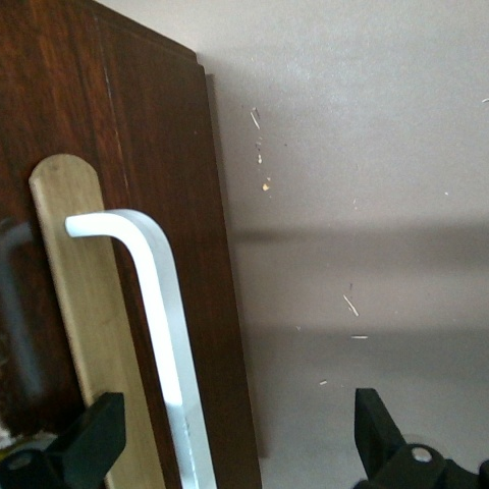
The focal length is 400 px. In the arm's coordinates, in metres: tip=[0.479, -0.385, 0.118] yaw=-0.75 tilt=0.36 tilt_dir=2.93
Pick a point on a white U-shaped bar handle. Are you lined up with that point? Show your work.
White U-shaped bar handle: pixel (140, 233)
Where the gripper would land: (304, 289)
Gap right in the image ≈ -0.022 m
Gap up in the image ≈ 0.075 m
Image right, in the arm's axes = (cos(yaw), sin(yaw)) = (cos(-0.75), sin(-0.75)) = (0.732, -0.682)
Image up, in the arm's axes = (-sin(yaw), cos(yaw)) = (0.682, 0.732)
Move = gap right × image right + gap up × image up = -0.022 × (0.732, -0.682) + 0.075 × (0.682, 0.732) = (0.035, 0.070) m
New position = tip + move = (0.479, -0.385) + (0.035, 0.070) = (0.514, -0.315) m
Length of the move = √(0.035² + 0.070²) = 0.078 m
Lined up (within 0.02 m)? 0.078 ≥ 0.02, so no
